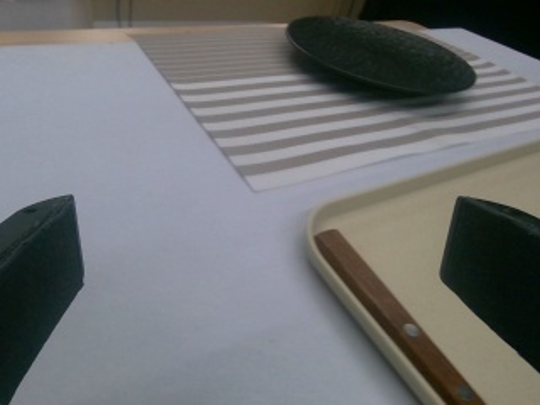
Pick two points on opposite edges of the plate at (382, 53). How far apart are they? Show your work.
Actual span ≈ 20.6 cm
Edge pixels: (285, 32), (475, 80)
Apparent span = sqrt((475 - 285)^2 + (80 - 32)^2) = 196 px
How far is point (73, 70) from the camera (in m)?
0.323
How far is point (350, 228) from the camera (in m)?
0.215
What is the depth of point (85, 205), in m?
0.207
